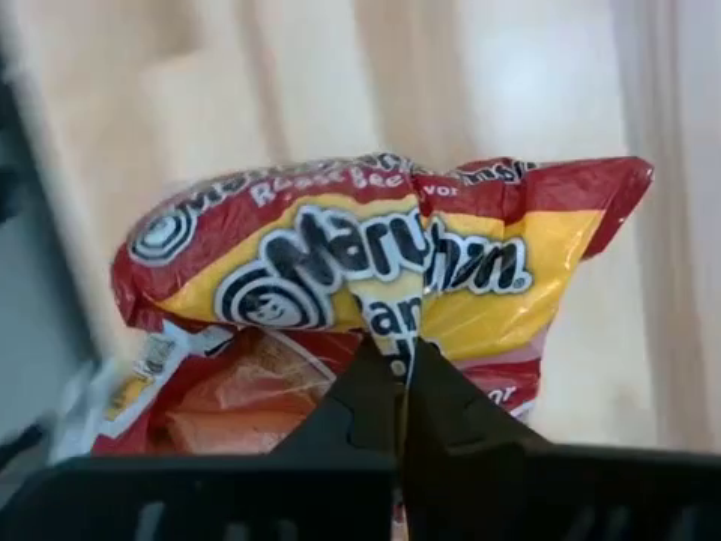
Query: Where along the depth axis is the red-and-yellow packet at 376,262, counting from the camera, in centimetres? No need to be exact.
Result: 9
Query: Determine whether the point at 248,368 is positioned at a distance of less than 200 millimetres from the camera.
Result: yes
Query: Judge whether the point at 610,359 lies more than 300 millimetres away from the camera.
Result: no
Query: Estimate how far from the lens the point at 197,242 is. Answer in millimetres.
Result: 97
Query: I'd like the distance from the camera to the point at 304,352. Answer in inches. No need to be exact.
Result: 4
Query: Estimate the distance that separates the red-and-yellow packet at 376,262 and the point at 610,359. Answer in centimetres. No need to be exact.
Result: 16
